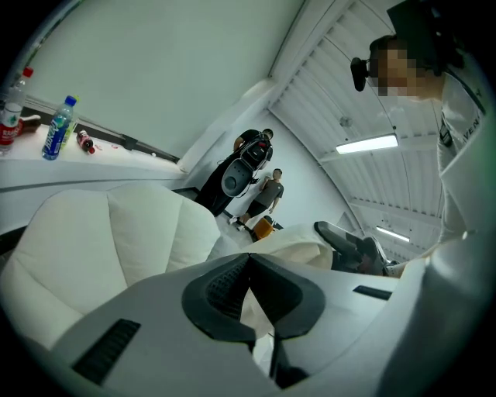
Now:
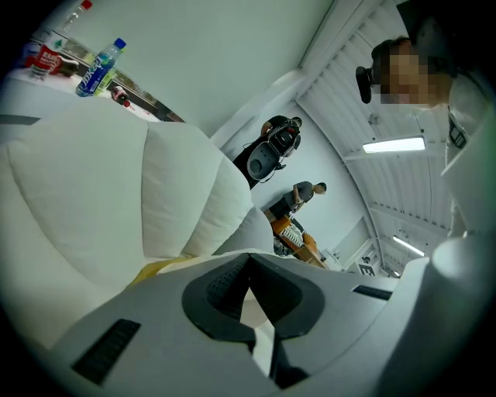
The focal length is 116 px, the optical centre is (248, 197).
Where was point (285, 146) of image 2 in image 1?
[258, 160]
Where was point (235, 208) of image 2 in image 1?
[200, 245]
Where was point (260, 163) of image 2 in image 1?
[234, 179]
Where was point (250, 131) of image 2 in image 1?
[224, 145]
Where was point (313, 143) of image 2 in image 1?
[288, 149]
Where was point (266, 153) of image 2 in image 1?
[239, 169]
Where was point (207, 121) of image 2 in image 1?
[177, 142]
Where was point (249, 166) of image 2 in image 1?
[224, 184]
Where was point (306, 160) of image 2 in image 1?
[283, 164]
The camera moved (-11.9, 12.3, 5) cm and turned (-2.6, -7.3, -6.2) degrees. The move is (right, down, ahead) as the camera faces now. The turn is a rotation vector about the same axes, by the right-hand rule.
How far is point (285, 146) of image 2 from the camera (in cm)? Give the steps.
In image 1: (258, 160)
Lens distortion: small
Corrected for the turn = (258, 160) rotated by (2.6, 7.3, 6.2) degrees = (278, 155)
Parallax in y = 155 - 146 = 9 px, too small to triangulate
Estimated depth: about 143.0 cm
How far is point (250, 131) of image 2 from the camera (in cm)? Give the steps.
In image 1: (224, 145)
Lens distortion: too large to triangulate
Estimated depth: about 223.1 cm
